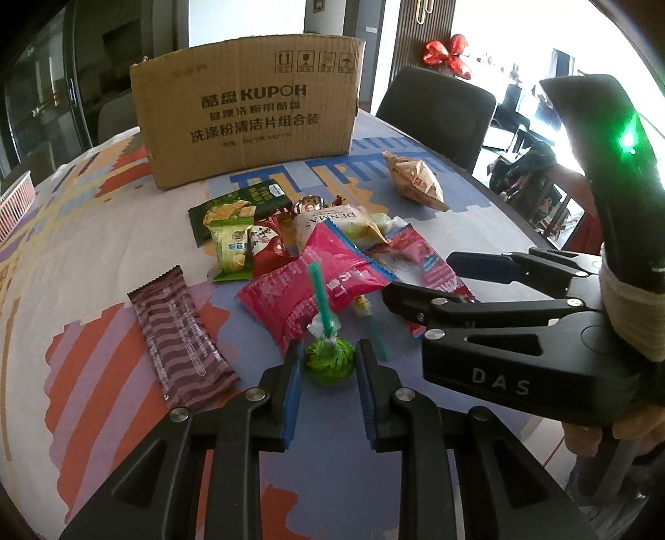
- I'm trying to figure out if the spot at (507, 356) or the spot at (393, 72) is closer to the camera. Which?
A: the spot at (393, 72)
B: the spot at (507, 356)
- B
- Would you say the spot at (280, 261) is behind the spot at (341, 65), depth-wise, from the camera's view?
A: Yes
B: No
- B
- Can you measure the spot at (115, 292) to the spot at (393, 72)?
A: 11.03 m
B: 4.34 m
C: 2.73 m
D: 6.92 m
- C
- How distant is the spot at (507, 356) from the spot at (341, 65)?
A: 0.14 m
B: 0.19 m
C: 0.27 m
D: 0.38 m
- C
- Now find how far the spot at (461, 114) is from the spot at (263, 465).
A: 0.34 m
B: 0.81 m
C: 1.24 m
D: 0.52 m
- B
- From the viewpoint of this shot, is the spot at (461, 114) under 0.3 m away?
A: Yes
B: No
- B
